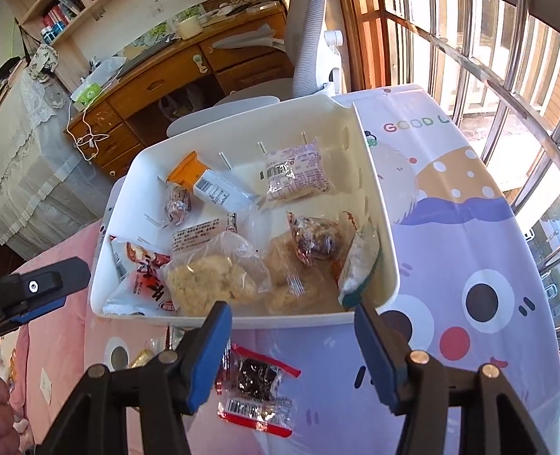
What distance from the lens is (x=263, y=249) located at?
0.284 m

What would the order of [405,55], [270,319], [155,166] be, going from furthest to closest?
1. [405,55]
2. [155,166]
3. [270,319]

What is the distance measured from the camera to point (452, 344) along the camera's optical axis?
182mm

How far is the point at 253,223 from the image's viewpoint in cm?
31.0

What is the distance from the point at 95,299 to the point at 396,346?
0.301 m

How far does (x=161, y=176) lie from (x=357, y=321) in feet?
1.209

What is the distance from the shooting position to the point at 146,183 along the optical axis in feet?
1.155

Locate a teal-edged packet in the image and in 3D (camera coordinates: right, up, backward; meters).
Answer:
(360, 265), at (0.060, -0.028, -0.187)

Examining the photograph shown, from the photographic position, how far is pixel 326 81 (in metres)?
0.521

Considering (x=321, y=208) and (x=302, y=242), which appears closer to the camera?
(x=302, y=242)

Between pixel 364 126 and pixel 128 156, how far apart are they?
1.244m

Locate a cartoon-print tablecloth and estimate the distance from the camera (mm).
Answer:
(461, 244), 223 mm

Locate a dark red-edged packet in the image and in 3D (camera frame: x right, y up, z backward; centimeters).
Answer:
(255,392), at (-2.4, -15.1, -20.4)

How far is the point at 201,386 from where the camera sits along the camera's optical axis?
7.1cm

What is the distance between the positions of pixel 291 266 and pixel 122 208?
0.791ft

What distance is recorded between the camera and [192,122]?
0.454 m

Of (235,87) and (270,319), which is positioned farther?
(235,87)

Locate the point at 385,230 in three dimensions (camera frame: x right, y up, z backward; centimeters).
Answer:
(7.5, -0.2, -17.5)

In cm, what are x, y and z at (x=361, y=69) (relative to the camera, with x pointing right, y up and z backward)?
(24.6, 49.8, -67.4)

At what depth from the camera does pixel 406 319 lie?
20.9 centimetres
